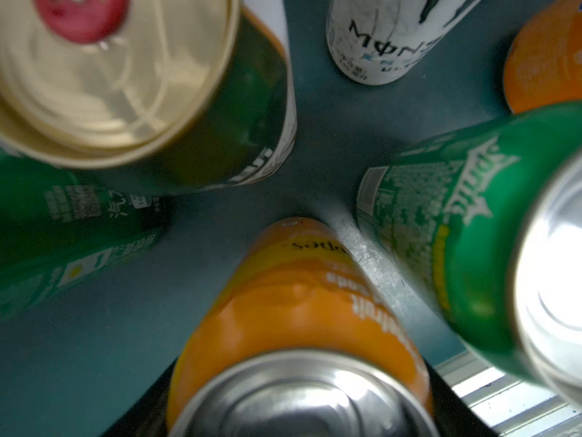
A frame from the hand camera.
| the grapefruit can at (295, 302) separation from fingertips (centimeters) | 5 |
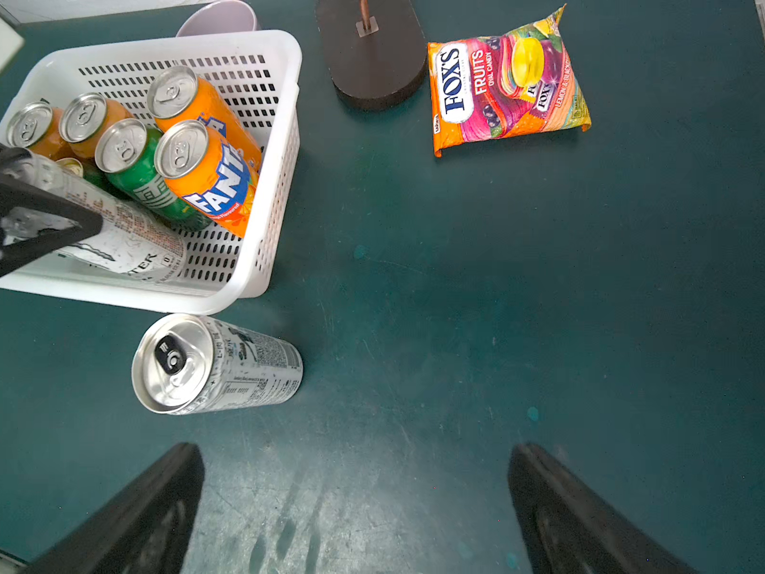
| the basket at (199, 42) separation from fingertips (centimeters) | 41 |
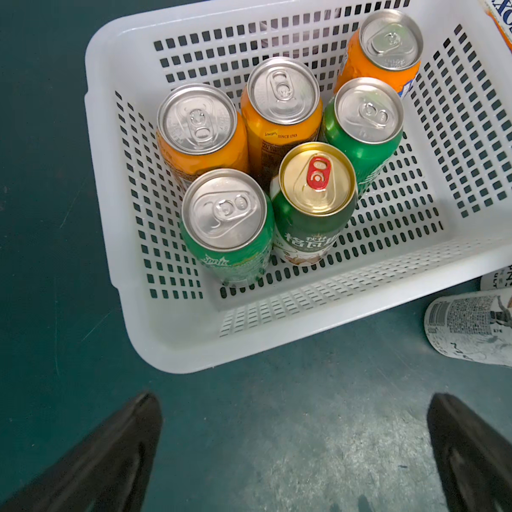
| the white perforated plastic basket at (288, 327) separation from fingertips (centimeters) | 9 |
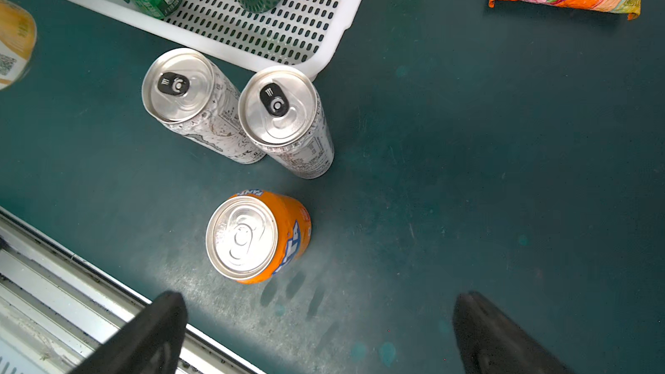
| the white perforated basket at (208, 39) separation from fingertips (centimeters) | 23 |
